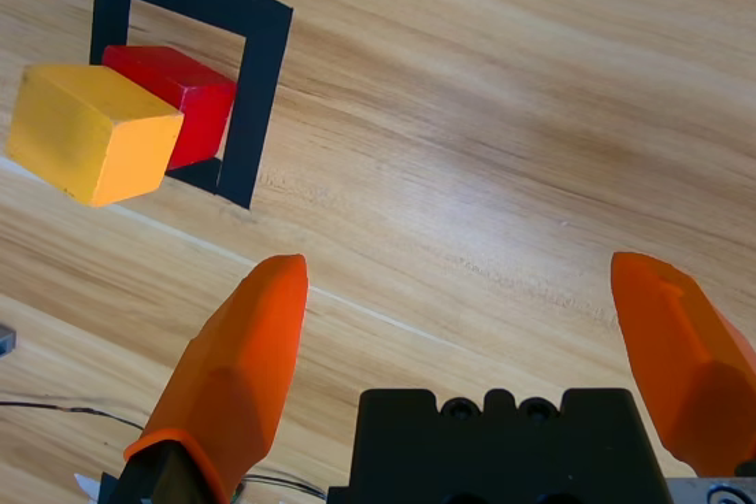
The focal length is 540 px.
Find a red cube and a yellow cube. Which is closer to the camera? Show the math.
Red cube: pixel (185, 96), depth ≈ 22.6 cm
Yellow cube: pixel (89, 132), depth ≈ 19.3 cm
Compare the depths: 19.3 < 22.6
Closer: yellow cube
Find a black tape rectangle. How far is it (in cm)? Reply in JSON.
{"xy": [262, 81], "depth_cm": 25.7}
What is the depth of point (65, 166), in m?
0.199
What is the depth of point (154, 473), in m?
0.077
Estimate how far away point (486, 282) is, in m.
0.266
